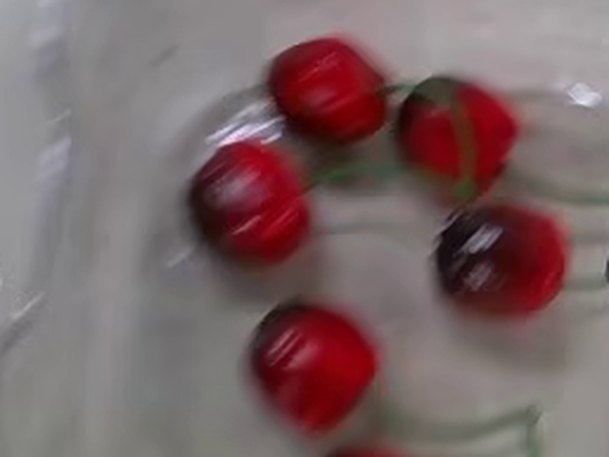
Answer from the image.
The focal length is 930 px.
The real-world distance between the cherries seen at (316,365) and the point at (415,318) is approximately 3.6 centimeters.
The real-world distance between the point at (539,98) and the point at (145,363) is approximately 12.5 centimeters.
The real-world distance between the point at (240,304) and the point at (491,316) is approximately 6.2 centimeters.
The real-world distance between the point at (411,60) and the point at (204,171) is approximately 6.7 centimeters.
The z-distance from the camera to the cherries seen at (316,365) is 21.2 centimeters.
The estimated depth of the point at (539,98) from the camera is 25.3 centimeters.
